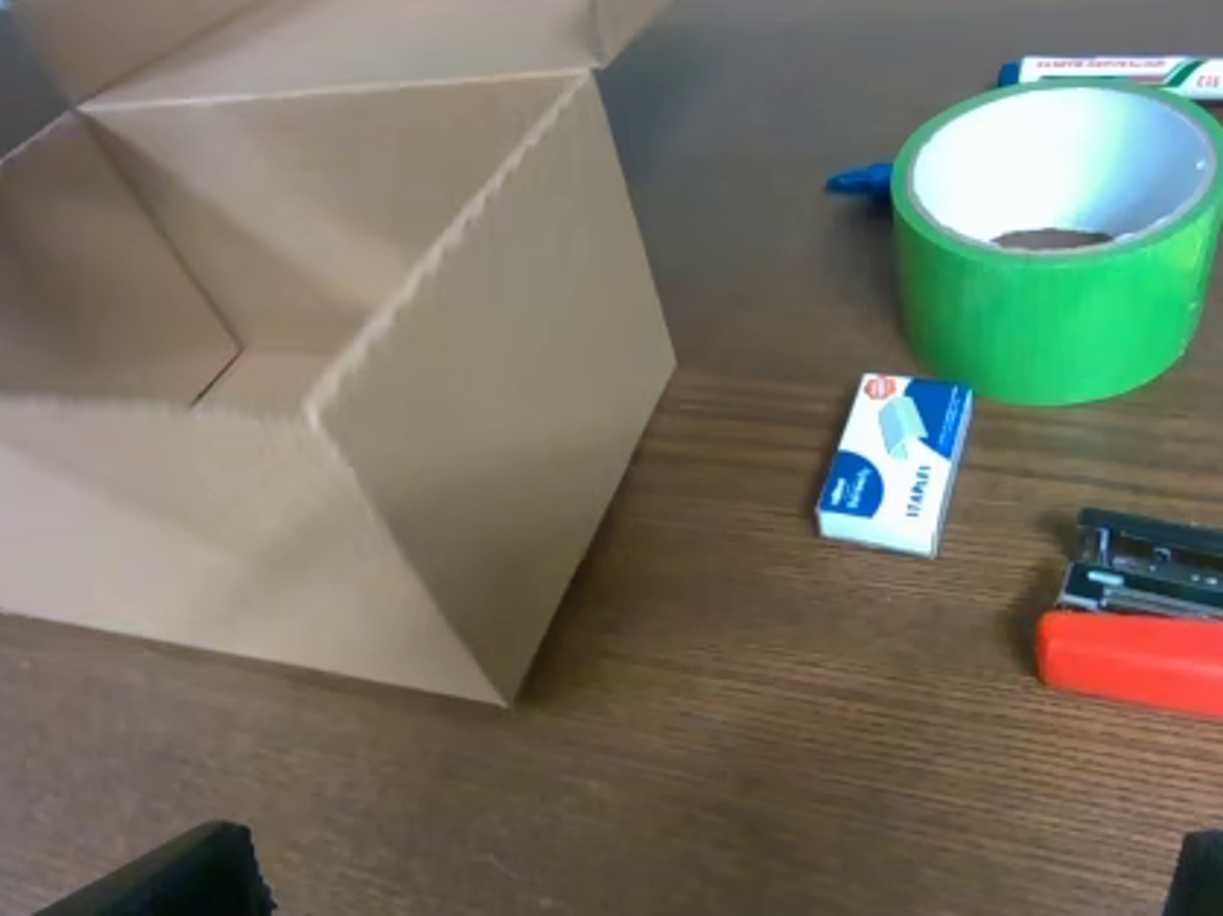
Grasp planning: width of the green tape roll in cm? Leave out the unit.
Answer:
8.3
